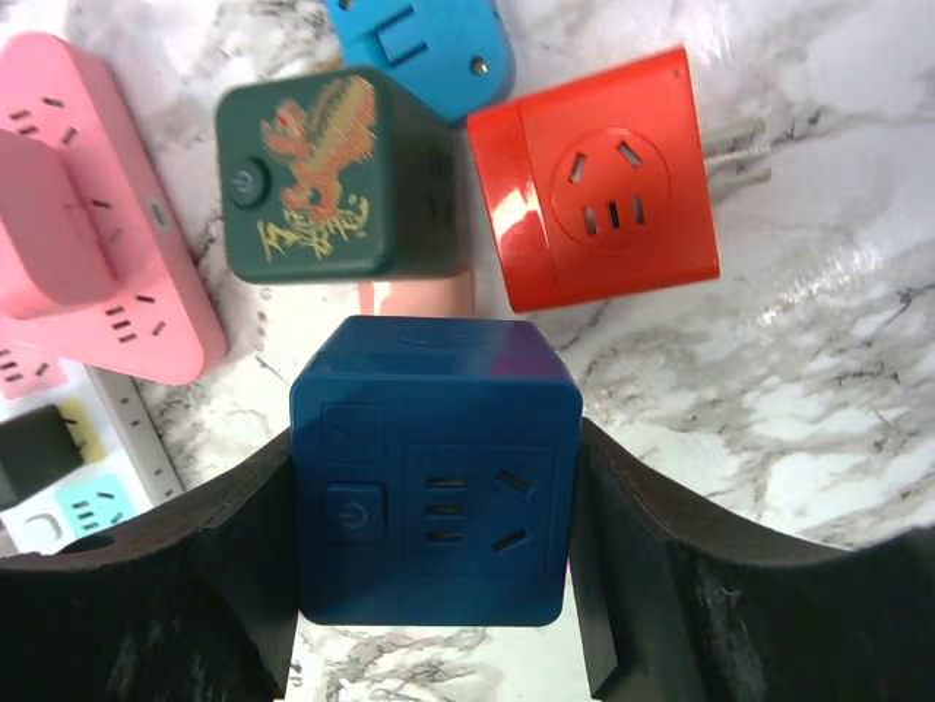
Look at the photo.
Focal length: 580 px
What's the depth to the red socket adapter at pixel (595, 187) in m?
Close to 0.150 m.
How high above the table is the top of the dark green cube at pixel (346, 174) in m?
Its top is 0.082 m up.
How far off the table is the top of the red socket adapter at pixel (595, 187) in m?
Its top is 0.062 m up.
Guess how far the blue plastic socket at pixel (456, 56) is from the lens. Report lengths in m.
About 0.193 m.
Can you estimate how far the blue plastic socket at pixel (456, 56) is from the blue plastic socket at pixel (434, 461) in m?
About 0.145 m apart.
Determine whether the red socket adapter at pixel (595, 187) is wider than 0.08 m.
no
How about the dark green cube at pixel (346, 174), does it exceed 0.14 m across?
no
